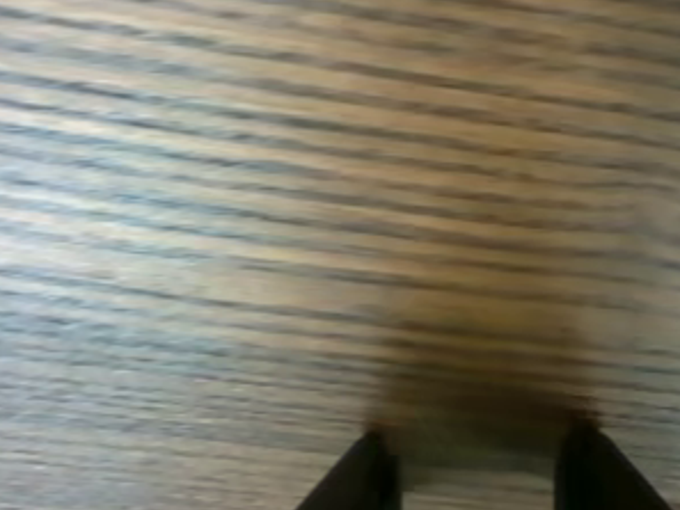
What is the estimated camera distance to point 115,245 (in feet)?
0.292

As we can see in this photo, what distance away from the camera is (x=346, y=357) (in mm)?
93

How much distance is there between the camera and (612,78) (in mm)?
68

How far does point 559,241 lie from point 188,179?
4.0 cm

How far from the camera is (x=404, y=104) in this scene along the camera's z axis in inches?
2.89

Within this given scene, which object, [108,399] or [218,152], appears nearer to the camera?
[218,152]

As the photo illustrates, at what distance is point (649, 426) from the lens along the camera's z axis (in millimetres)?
92

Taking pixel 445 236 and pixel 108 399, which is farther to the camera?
pixel 108 399

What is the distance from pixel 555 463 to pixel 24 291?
6.9 cm

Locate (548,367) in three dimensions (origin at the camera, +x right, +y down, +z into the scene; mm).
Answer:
(25, 14, 89)

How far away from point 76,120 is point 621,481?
0.221ft

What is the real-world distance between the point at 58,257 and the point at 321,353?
3.1cm

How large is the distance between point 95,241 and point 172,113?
1.9 centimetres

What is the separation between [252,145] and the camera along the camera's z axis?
79 millimetres

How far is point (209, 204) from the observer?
84mm

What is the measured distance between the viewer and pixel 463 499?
104 millimetres

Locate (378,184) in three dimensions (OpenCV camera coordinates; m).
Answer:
(0.004, -0.007, 0.079)

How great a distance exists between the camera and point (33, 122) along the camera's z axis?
82 millimetres

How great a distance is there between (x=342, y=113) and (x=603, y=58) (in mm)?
26

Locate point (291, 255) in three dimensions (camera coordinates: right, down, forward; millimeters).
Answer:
(-5, 0, 86)

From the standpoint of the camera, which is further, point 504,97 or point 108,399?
point 108,399
